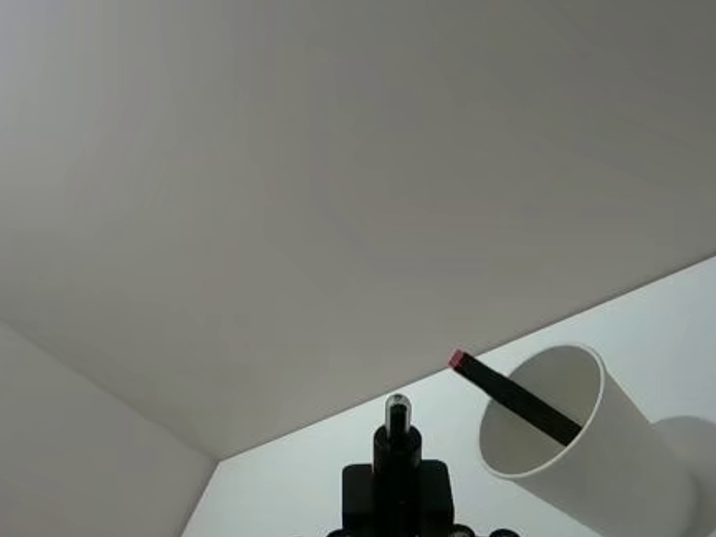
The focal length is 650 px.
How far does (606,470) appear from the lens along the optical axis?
35.0cm

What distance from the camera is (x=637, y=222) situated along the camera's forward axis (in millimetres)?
497

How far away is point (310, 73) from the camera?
0.48 meters

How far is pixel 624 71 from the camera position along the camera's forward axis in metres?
0.42

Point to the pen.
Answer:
[518,399]

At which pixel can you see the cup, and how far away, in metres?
[606, 461], 0.349 metres

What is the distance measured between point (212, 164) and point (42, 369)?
1.420 feet

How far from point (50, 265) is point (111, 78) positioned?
270mm

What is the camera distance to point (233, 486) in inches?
32.52

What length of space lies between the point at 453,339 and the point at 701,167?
27.8 cm

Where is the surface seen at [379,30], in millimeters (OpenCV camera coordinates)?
(15, -162, 445)

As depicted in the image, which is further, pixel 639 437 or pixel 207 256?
pixel 207 256

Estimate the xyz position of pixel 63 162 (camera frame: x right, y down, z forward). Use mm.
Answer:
(-265, -95, 598)

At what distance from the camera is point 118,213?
0.62 m

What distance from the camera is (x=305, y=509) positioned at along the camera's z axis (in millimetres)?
683

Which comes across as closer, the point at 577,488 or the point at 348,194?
the point at 577,488

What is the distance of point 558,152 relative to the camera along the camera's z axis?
47.4 cm

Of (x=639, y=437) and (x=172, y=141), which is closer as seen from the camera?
(x=639, y=437)

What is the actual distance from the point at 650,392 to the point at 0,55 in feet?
1.89
